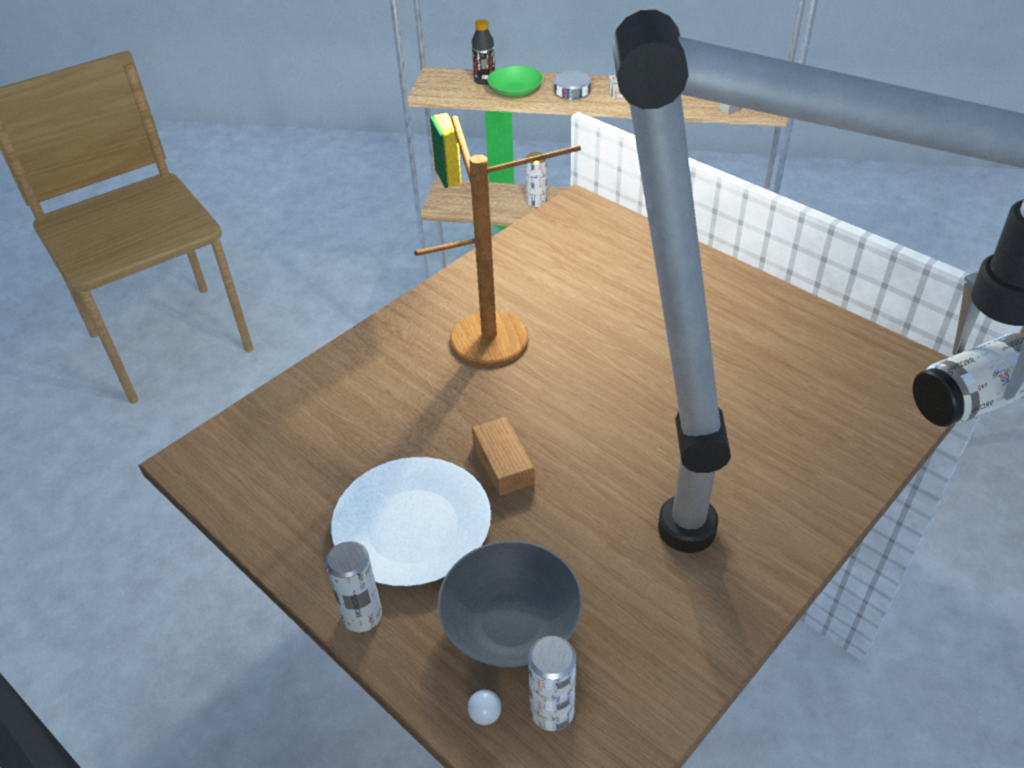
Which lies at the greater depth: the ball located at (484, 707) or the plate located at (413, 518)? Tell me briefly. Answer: That would be the plate.
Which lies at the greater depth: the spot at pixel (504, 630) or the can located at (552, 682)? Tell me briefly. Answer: That would be the spot at pixel (504, 630).
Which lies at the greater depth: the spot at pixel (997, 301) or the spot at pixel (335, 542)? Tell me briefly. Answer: That would be the spot at pixel (335, 542).
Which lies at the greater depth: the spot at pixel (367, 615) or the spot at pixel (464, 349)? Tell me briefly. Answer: That would be the spot at pixel (464, 349).
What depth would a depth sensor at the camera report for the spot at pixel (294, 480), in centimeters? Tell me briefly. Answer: Roughly 138 centimetres from the viewpoint.
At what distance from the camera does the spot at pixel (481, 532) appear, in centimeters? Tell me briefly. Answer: Its depth is about 128 centimetres.
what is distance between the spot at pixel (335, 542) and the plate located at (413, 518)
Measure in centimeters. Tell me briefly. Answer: About 12 centimetres, straight-line.
